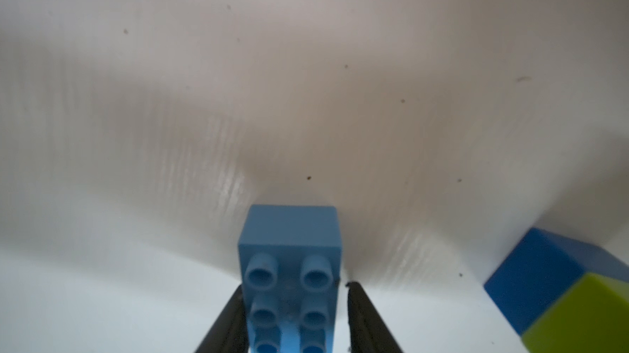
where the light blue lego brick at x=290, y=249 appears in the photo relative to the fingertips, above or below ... Above.
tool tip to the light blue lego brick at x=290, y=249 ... 1.4 in.
